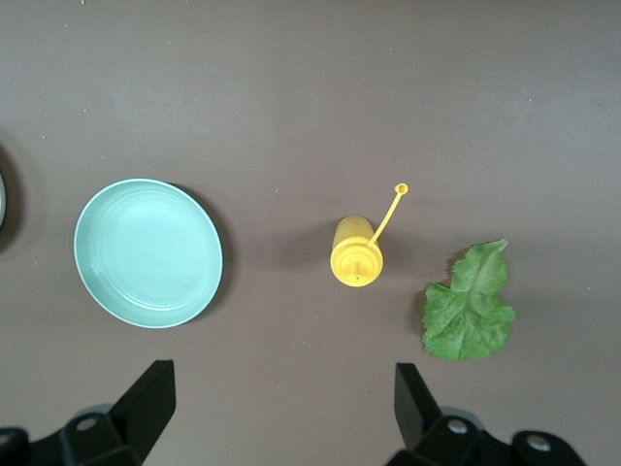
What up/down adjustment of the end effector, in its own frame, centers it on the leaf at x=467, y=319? down: 86 mm
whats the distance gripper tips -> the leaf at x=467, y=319 382 mm
